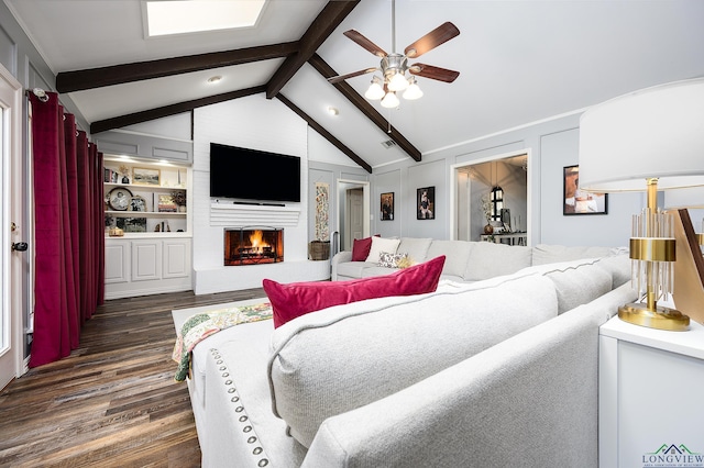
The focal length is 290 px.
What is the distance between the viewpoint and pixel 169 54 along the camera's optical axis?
9.88 feet

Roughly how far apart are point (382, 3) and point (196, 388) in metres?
3.65

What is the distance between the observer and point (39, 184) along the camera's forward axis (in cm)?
209

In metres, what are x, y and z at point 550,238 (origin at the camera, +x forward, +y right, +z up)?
(3.62, 2.48, -0.06)

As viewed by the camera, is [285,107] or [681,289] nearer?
[681,289]

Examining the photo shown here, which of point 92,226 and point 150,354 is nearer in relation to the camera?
point 150,354

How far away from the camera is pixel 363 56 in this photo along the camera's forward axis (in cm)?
379

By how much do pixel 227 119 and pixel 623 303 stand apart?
17.8 feet

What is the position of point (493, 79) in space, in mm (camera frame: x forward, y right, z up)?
(3332, 1627, 1779)

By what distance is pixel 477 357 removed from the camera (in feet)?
1.84

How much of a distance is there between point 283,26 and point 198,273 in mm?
3461

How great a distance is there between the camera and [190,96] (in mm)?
4328

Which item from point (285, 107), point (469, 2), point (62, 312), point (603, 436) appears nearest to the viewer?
point (603, 436)

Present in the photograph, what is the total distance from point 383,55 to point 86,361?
11.1ft

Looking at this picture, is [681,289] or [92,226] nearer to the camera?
[681,289]

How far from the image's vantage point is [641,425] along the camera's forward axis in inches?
32.3

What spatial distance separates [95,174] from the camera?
137 inches

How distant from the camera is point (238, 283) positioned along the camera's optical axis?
4.67 m

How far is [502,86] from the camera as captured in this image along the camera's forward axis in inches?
133

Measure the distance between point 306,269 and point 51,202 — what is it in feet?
11.8

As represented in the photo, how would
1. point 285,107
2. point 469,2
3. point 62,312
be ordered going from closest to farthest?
point 62,312 → point 469,2 → point 285,107

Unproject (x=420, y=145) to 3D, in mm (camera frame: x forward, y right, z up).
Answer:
(5090, 1209, 1557)

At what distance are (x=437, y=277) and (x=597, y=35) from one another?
3.06 metres
